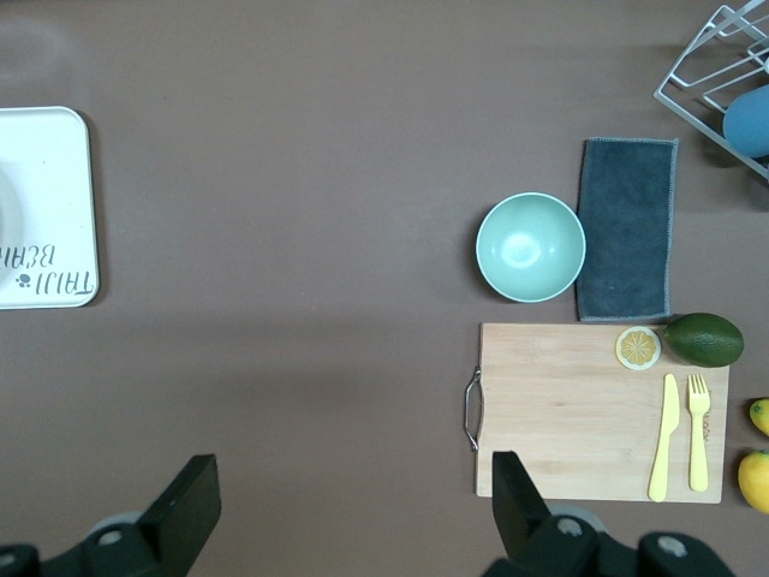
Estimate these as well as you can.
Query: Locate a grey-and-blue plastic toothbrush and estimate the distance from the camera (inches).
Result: Not in view
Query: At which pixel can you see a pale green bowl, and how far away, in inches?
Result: <532, 245>, 24 inches
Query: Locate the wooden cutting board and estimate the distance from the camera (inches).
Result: <577, 409>, 24 inches
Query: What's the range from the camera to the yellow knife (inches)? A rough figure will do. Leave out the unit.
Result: 24
